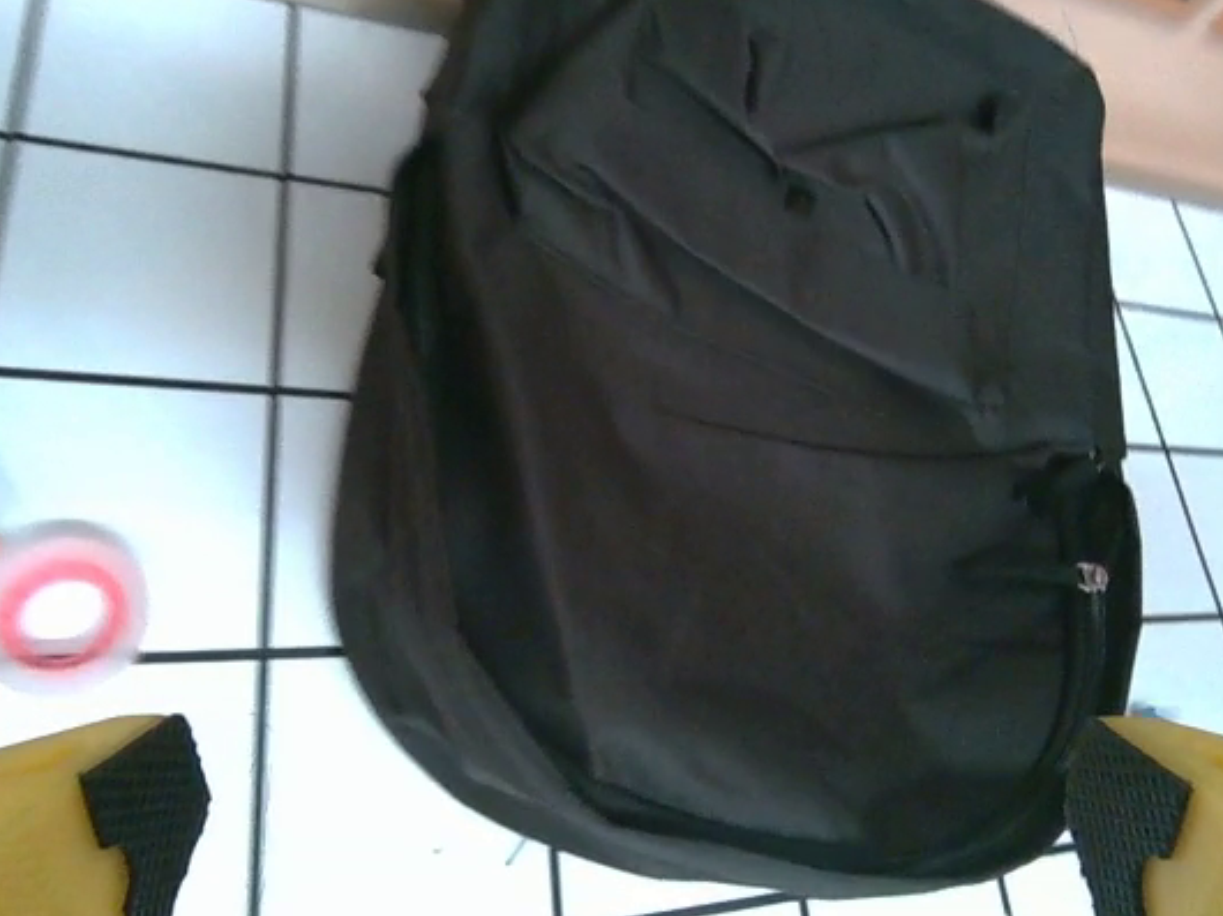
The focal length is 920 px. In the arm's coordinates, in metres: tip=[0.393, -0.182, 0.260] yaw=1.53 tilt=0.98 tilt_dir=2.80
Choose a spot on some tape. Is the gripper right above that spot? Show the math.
Tape: at (56, 603)
Going straight down, the gripper lands at: (322, 837)
Gap right in the picture ≈ -0.094 m
Gap up in the picture ≈ 0.067 m
Picture right, in the arm's axes = (cos(yaw), sin(yaw)) = (cos(1.53), sin(1.53)) = (0.041, 0.999)
Picture up, in the arm's axes = (-sin(yaw), cos(yaw)) = (-0.999, 0.041)
Move = gap right × picture right + gap up × picture up = -0.094 × (0.041, 0.999) + 0.067 × (-0.999, 0.041) = (-0.071, -0.091) m
Goal = tip + move = (0.393, -0.182) + (-0.071, -0.091) = (0.322, -0.273) m
Length of the move = √((-0.071)² + (-0.091)²) = 0.115 m
Lined up (within 0.02 m)? 0.115 ≥ 0.02, so no
